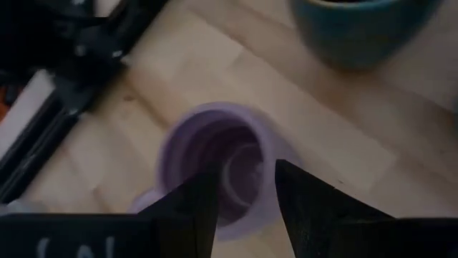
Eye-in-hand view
gripper translation to the mug at (353,31) = right: 6.6 centimetres, then up: 6.5 centimetres, then forward: 5.8 centimetres
